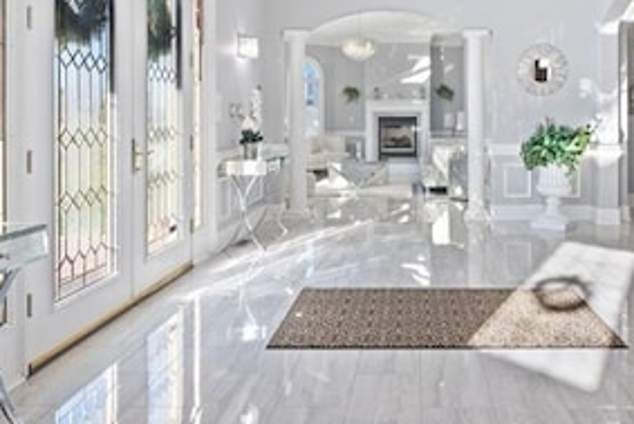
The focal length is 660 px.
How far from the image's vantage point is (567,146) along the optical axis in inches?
261

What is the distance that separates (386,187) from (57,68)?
795 cm

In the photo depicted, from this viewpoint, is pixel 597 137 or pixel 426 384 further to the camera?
pixel 597 137

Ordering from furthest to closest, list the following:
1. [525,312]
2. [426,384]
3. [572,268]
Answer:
1. [572,268]
2. [525,312]
3. [426,384]

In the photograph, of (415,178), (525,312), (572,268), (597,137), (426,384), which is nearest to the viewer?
(426,384)

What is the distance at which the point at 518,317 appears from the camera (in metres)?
3.94

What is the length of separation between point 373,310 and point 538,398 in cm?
147

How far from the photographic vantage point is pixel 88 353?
3.72m

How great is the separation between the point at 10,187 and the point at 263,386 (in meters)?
1.42

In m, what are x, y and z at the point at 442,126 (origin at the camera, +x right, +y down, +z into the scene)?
(2.64, -1.78, 13.56)

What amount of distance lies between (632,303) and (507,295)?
797 mm

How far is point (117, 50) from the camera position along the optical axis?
160 inches

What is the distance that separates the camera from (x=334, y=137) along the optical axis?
1372 centimetres

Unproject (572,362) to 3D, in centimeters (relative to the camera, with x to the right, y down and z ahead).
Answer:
(125, 72, 323)

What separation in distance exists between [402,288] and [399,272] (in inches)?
18.5

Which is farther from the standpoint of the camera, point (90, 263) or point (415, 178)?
point (415, 178)

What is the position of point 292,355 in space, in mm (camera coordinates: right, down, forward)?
(-99, 699, 3535)

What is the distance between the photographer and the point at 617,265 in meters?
5.14

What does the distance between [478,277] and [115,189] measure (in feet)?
8.52

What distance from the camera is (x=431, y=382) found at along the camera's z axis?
10.2 ft

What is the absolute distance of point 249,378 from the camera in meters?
3.28

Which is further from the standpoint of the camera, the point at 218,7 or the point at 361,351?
the point at 218,7

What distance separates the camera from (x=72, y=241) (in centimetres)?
382
